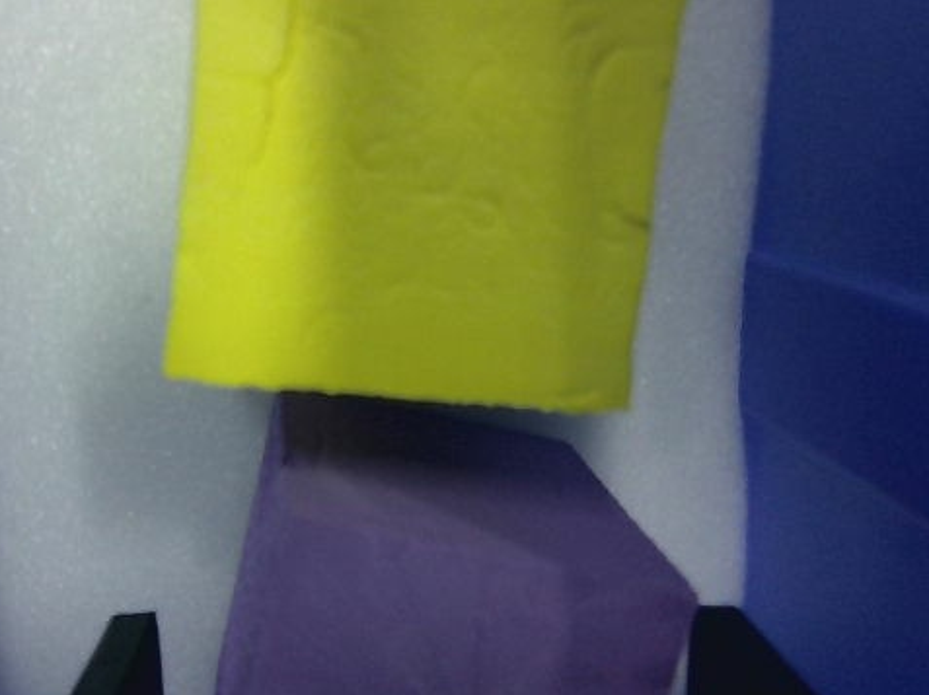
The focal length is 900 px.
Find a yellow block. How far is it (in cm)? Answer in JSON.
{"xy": [435, 51], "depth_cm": 10.4}
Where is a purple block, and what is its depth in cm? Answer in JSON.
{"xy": [452, 610], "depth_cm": 11.9}
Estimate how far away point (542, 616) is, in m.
0.120
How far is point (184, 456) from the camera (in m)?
0.173
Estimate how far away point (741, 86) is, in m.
0.168
